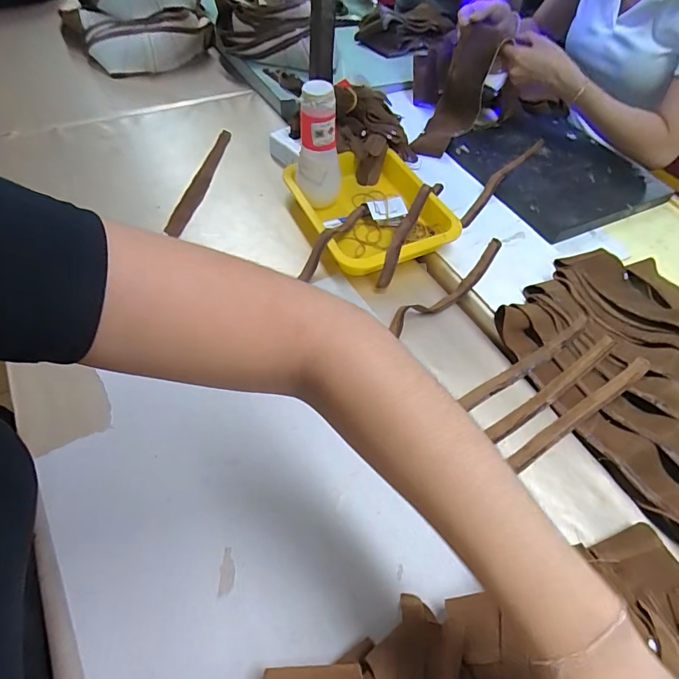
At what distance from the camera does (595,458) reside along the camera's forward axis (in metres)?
0.46

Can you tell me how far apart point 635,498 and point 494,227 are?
0.42 m

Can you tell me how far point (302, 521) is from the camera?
0.40 m

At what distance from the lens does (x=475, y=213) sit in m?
0.69

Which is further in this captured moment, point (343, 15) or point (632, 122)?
point (343, 15)

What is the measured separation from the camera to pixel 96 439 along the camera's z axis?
1.390ft

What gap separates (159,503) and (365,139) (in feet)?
2.03

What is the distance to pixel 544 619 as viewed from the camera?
21.1 cm

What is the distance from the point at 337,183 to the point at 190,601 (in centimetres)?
54.8

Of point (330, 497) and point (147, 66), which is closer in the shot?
point (330, 497)

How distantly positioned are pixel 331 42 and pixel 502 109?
36.7 cm

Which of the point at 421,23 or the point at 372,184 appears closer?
the point at 372,184

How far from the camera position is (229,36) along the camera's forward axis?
88.1 centimetres

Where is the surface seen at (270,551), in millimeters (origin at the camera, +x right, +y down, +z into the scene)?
(-63, 193, 384)

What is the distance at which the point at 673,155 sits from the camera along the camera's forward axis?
723mm

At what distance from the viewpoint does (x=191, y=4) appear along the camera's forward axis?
93.1cm

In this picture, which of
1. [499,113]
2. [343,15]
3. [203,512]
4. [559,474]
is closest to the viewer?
[203,512]

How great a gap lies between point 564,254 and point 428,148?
13.50 inches

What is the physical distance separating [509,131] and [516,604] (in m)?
0.85

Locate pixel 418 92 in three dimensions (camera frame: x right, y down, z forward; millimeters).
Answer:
(178, -558, 954)

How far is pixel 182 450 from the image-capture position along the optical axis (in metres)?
0.43

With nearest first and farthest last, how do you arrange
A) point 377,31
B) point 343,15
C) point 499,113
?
point 499,113
point 377,31
point 343,15

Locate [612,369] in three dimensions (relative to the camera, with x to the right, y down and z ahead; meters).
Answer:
(0.335, 0.037, 0.517)
